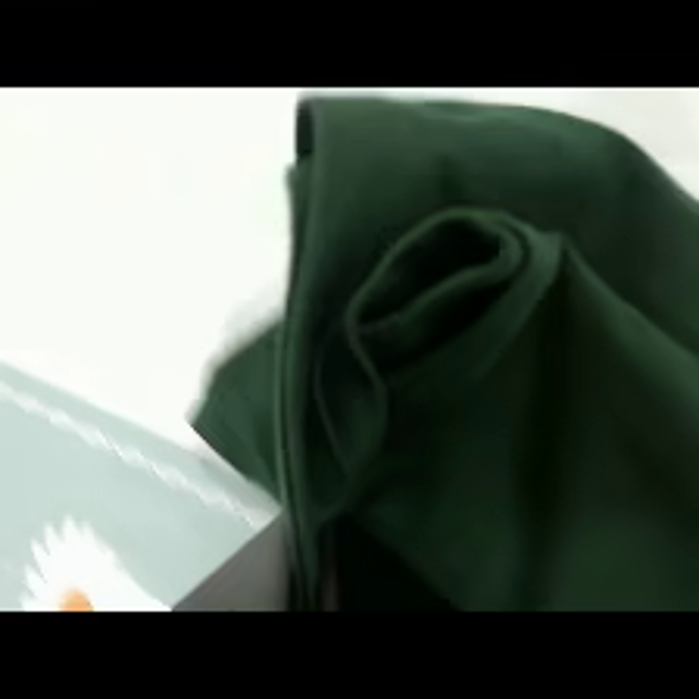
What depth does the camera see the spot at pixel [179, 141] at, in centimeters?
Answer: 36.5 cm
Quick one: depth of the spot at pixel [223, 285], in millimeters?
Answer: 352 mm
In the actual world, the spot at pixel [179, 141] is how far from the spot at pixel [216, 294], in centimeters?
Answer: 8.3 cm
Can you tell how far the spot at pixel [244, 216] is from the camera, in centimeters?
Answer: 34.2 cm
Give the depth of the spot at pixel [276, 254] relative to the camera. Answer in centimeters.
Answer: 33.2 cm
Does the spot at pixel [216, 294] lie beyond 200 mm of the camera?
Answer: Yes
